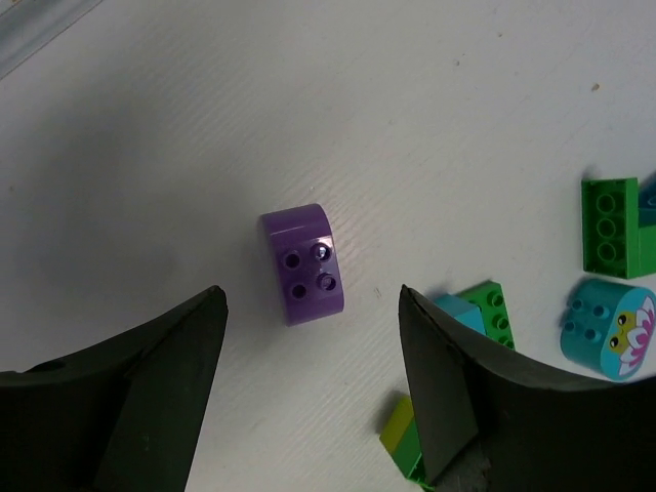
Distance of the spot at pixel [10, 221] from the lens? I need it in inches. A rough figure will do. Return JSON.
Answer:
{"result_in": 7}
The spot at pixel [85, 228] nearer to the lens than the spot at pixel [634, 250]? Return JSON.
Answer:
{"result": true}
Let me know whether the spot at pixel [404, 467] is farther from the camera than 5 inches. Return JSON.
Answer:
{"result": true}
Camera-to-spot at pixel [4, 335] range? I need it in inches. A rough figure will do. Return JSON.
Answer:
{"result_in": 7}
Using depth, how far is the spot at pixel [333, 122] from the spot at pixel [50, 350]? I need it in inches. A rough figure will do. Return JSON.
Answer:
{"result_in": 7}
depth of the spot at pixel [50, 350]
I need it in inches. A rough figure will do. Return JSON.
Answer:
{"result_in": 8}
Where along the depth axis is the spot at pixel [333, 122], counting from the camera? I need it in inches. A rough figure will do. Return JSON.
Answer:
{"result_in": 9}
